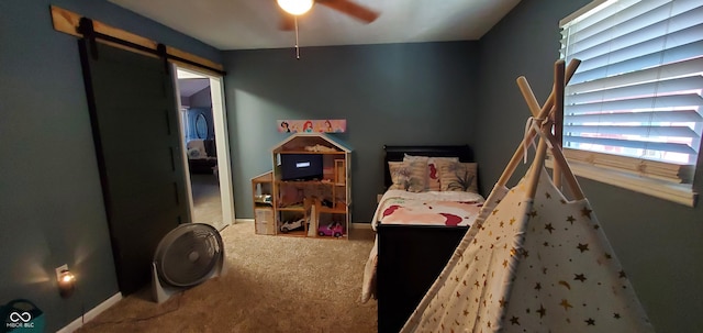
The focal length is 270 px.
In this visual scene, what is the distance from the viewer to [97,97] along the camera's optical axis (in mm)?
1885

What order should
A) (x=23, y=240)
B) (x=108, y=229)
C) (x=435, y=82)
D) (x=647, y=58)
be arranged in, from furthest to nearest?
(x=435, y=82) → (x=108, y=229) → (x=23, y=240) → (x=647, y=58)

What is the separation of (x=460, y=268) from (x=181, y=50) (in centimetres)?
314

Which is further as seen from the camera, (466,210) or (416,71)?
(416,71)

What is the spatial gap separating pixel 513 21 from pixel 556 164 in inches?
74.1

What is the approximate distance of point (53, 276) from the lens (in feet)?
5.49

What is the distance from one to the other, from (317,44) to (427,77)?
4.38ft

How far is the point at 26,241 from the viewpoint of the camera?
61.0 inches

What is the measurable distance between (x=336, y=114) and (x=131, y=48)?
1973mm

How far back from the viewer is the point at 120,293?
207 cm

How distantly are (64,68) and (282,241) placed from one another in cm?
227

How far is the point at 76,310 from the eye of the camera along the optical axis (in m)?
1.78

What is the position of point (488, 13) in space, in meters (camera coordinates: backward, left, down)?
(-2.27, -1.15, -1.29)

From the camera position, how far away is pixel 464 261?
0.98m

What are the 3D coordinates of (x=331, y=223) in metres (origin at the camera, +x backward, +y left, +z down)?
(-3.32, 0.25, 0.71)

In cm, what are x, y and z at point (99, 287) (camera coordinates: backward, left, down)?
(-194, 182, 87)

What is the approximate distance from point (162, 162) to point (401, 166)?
2.35m

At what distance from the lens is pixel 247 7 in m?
2.09

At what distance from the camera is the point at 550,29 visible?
1641 millimetres

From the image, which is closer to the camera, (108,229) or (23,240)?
(23,240)

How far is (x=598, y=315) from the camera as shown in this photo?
0.70 m

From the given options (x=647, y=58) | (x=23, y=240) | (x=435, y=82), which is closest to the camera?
(x=647, y=58)

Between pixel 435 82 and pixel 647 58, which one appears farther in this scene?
pixel 435 82
